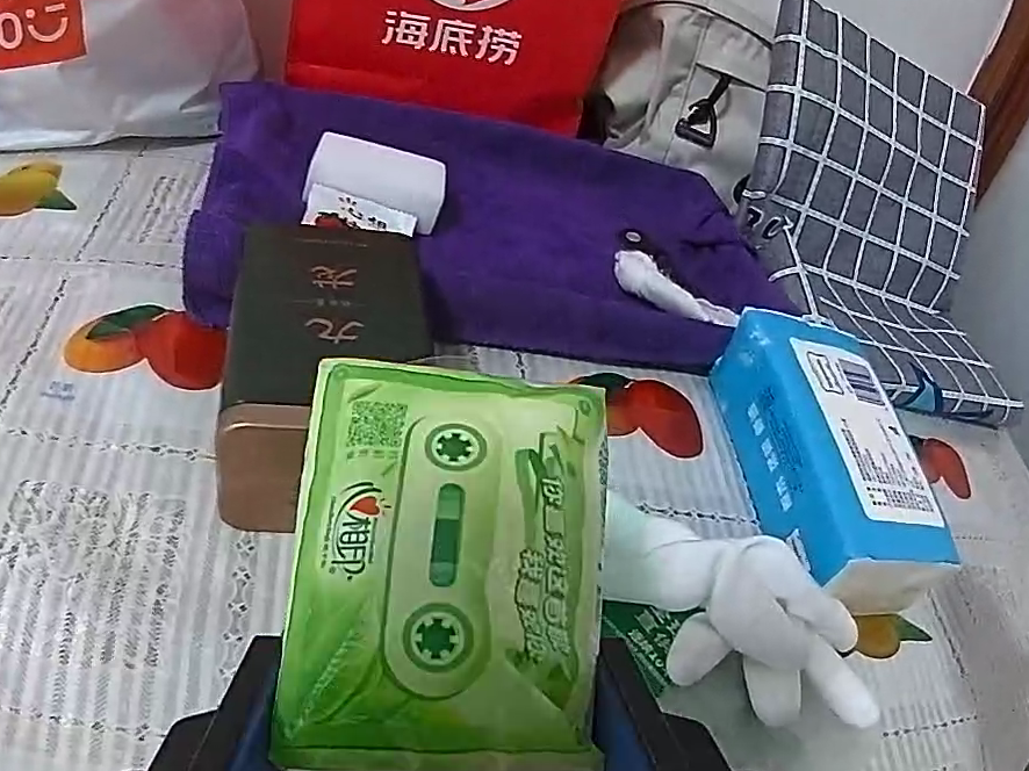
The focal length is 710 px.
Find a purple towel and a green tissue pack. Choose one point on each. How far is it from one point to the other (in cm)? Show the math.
Purple towel: pixel (537, 214), depth: about 45.4 cm
Green tissue pack: pixel (439, 643), depth: about 10.0 cm
Offset in the image plane: about 21.0 cm
Depth offset = 45.4 - 10.0 = 35.4 cm
Straight-line distance = sqrt(offset in the image plane^2 + depth offset^2) = sqrt(21.0^2 + 35.4^2) = 41.2 cm
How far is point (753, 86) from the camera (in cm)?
45.2
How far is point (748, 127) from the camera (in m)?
0.473
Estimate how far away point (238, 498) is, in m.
0.253
